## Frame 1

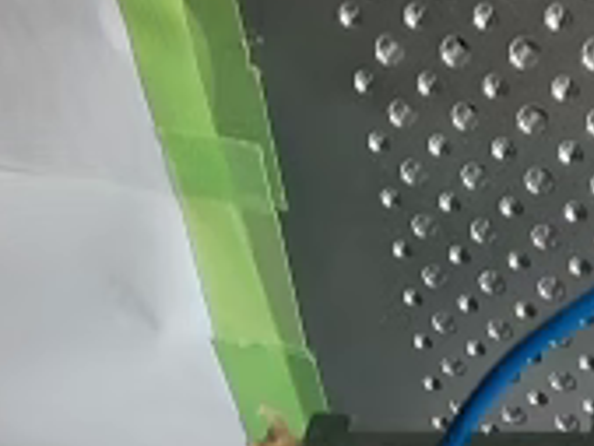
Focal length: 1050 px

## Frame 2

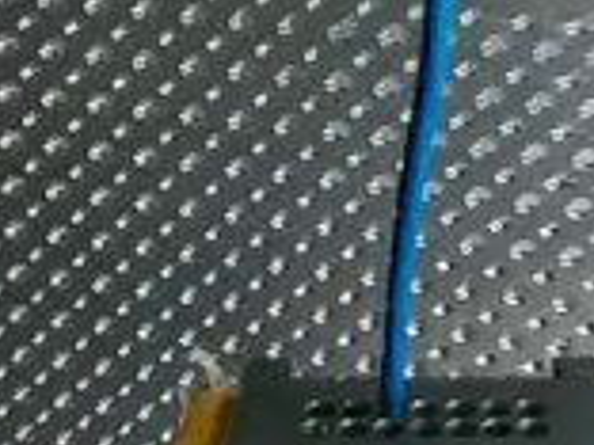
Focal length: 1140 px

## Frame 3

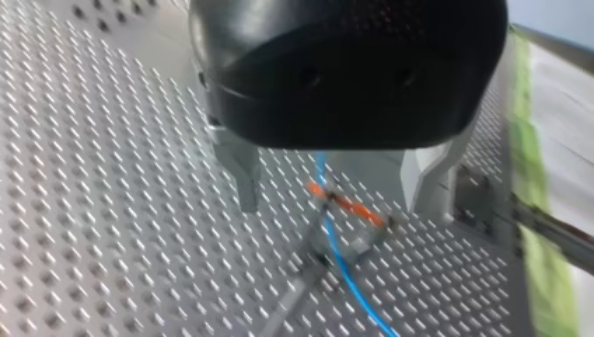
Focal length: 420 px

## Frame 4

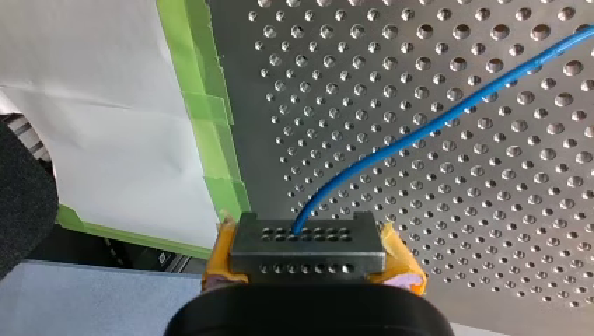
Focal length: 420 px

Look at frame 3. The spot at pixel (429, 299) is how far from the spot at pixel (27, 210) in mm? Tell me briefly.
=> About 323 millimeters apart.
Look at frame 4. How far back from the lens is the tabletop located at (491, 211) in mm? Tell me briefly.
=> About 318 millimeters from the camera.
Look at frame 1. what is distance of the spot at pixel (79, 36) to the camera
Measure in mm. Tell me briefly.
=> It's 361 millimeters away.
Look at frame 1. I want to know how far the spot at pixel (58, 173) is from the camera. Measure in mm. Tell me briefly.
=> Its depth is about 408 millimeters.
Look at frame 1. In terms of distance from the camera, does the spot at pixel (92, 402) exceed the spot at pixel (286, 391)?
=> Yes.
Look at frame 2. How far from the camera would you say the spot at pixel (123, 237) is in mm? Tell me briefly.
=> 503 millimeters or so.
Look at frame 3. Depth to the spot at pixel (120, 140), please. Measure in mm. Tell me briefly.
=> Its depth is about 367 millimeters.
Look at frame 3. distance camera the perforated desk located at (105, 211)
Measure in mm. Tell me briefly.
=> About 319 millimeters from the camera.
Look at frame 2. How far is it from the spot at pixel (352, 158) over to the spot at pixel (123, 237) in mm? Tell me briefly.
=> It's about 109 millimeters.
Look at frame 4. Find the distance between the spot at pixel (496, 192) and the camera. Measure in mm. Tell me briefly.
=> 306 millimeters, roughly.
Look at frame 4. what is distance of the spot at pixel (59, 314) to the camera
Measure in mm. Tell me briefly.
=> I'd estimate 576 millimeters.
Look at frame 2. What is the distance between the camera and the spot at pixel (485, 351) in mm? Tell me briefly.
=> Roughly 473 millimeters.
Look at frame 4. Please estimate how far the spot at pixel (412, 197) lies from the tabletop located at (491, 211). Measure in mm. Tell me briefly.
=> It's about 57 millimeters.
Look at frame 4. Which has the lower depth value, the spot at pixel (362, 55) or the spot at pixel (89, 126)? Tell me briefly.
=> The spot at pixel (362, 55) sits closer.
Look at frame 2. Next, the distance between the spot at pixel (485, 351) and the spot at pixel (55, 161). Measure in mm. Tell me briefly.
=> Around 199 millimeters, point to point.
